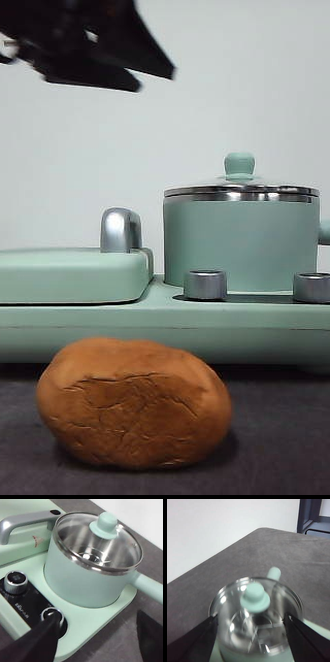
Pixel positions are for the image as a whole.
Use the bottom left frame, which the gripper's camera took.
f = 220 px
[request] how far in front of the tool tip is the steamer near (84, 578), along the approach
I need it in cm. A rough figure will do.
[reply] 19 centimeters
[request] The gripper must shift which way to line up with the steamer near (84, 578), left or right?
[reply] Left
